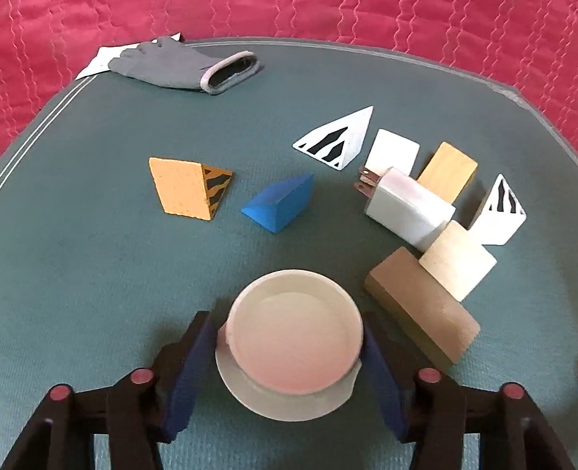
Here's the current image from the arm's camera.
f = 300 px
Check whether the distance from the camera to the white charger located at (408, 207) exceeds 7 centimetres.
Yes.
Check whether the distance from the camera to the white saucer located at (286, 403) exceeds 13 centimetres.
No.
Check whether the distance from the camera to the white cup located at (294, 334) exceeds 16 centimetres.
No.
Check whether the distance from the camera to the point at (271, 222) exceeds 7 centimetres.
Yes.
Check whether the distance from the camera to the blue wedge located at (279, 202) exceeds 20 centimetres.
No.
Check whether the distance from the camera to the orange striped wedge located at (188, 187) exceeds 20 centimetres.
No.
